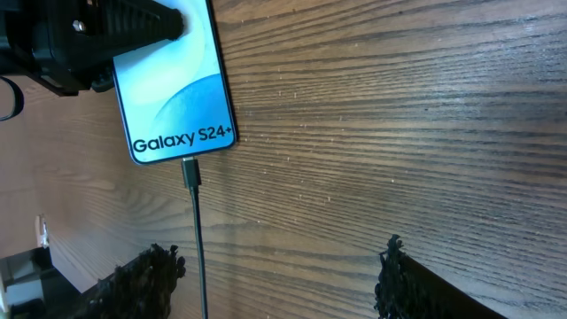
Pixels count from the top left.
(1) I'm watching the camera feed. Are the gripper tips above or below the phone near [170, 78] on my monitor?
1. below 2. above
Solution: 1
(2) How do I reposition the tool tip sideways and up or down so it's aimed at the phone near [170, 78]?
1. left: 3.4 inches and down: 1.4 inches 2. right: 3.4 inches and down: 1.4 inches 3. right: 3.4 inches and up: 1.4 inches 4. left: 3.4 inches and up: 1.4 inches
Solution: 4
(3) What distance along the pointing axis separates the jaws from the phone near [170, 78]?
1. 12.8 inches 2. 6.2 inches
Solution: 2
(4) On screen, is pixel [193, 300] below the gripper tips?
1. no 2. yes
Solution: 2
